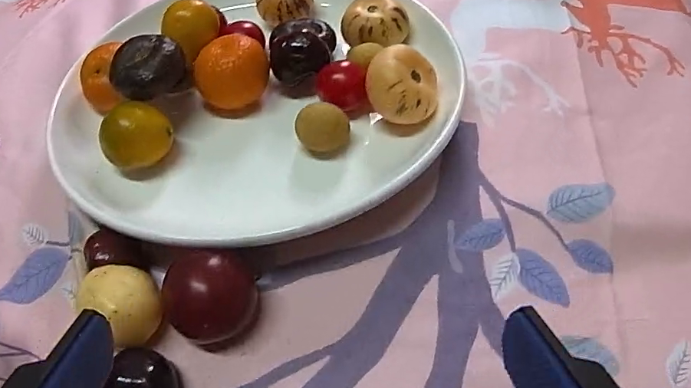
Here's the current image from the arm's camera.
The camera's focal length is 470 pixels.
To place the pale yellow fruit seen at (120, 302) at the small tan fruit seen at (323, 129), the robot would have to move it horizontally to the right in the image.
Since the red plum won't move, the small tan fruit seen at (323, 129) must go to the left in the image to meet it.
Compared with the dark purple fruit seen at (146, 67), the small tan fruit seen at (323, 129) sits to the right in the photo.
The small tan fruit seen at (323, 129) is the target; the vertical direction the dark purple fruit seen at (146, 67) needs to travel in the image is down.
The way the dark purple fruit seen at (146, 67) must go, vertically in the frame, to land at the small dark fruit seen at (143, 383) is down.
Answer: to be horizontally centred in the photo, the small dark fruit seen at (143, 383) moves right.
Pushing the small dark fruit seen at (143, 383) to the dark purple fruit seen at (146, 67) moves it, in depth from the camera, farther
Sliding the red plum over to the dark purple fruit seen at (146, 67) would move it in the image in this vertical direction: up.
